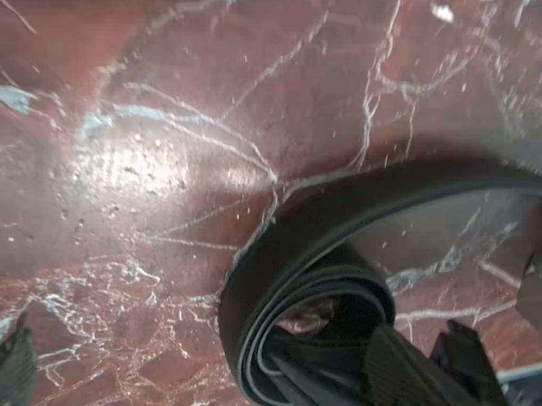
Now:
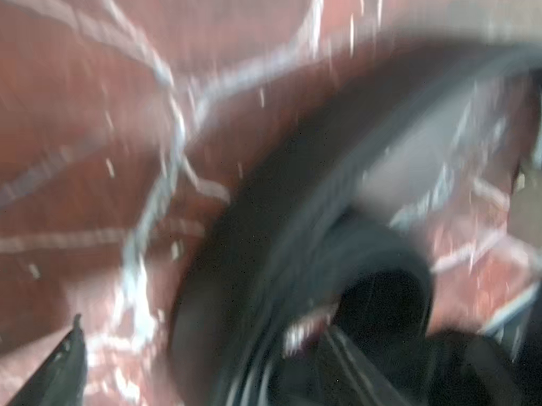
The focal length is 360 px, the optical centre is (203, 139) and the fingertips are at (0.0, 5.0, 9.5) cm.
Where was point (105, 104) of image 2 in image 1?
[243, 189]
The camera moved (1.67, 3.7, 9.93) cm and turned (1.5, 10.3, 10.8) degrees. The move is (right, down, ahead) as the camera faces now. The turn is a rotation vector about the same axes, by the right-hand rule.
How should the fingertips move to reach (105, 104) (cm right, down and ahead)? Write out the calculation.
Match in image 1: (243, 189)
Lens distortion: small, but non-square pixels can throw off triangulation
Estimated depth ≈ 9.1 cm
Right of the camera = (x − centre x) × depth ÷ focal length = (105 − 203) × 9.1 ÷ 360 = -2.5 cm
Down from the camera = (y − centre y) × depth ÷ focal length = (104 − 139) × 9.1 ÷ 360 = -0.9 cm
Offset = (right, down, depth) − fingertips = (-2.5, -0.9, 9.1) − (0.0, 5.0, 9.5) = (-2.5, -5.9, -0.4) cm
Between the fingers? no
